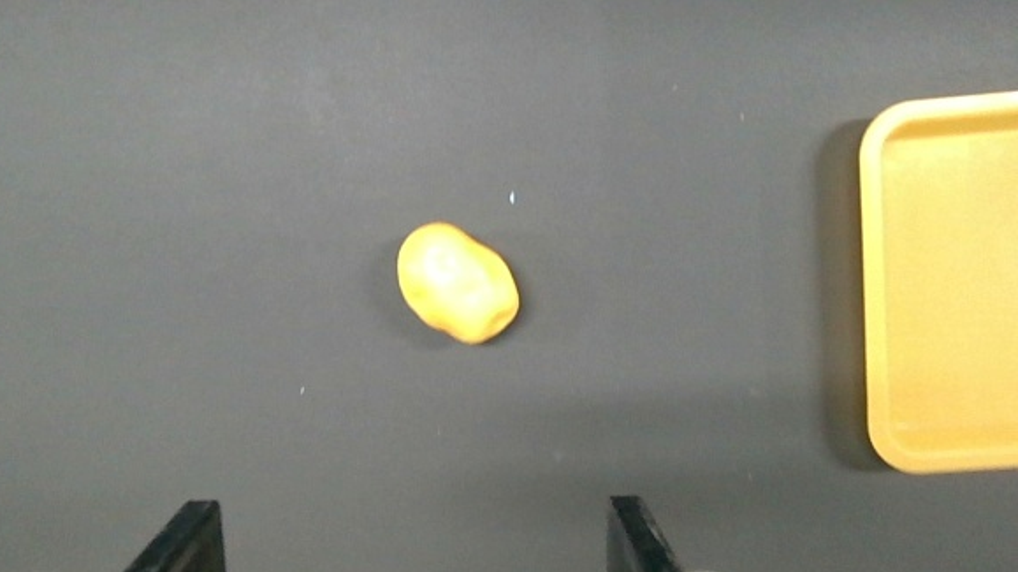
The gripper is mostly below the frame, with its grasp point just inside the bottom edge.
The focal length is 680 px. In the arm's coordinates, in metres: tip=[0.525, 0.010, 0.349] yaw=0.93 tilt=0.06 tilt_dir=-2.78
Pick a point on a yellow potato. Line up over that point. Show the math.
Yellow potato: pixel (458, 284)
Going straight down, the gripper lands at: (470, 342)
Gap right in the picture ≈ -0.006 m
Gap up in the picture ≈ 0.047 m
Picture right, in the arm's axes = (cos(yaw), sin(yaw)) = (cos(0.93), sin(0.93)) = (0.598, 0.802)
Picture up, in the arm's axes = (-sin(yaw), cos(yaw)) = (-0.802, 0.598)
Move = gap right × picture right + gap up × picture up = -0.006 × (0.598, 0.802) + 0.047 × (-0.802, 0.598) = (-0.041, 0.023) m
New position = tip + move = (0.525, 0.010) + (-0.041, 0.023) = (0.484, 0.033) m
Length of the move = √((-0.041)² + 0.023²) = 0.047 m
Lined up before moving (within 0.02 m)? 0.047 ≥ 0.02, so no
